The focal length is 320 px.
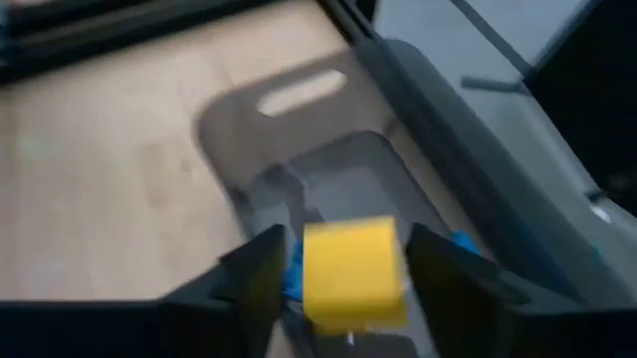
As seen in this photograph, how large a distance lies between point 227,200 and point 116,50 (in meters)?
0.199

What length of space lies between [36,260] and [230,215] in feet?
0.438

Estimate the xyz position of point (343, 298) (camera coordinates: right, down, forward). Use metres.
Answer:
(0.007, 0.034, 0.094)

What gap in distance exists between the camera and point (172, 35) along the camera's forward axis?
31.6 centimetres

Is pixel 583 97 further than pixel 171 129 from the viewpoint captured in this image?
Yes

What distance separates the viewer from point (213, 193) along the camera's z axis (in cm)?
23.9

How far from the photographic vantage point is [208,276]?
67 millimetres

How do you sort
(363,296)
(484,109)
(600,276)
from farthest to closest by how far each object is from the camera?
(484,109) → (600,276) → (363,296)

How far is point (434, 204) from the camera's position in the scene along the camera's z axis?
0.233 metres

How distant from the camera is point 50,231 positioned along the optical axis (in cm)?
22.7

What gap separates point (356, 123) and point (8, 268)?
0.264 metres

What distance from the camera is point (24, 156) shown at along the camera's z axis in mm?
254

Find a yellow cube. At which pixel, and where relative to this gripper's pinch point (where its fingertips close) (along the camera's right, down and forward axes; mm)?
(354, 273), offset (0, 9, -13)

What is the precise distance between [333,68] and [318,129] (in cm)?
5.4

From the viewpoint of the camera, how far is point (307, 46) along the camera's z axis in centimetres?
30.8

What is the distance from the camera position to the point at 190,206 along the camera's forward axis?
0.772 ft

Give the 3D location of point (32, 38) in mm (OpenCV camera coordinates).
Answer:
(-265, -131, 295)

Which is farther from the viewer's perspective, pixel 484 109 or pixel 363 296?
pixel 484 109
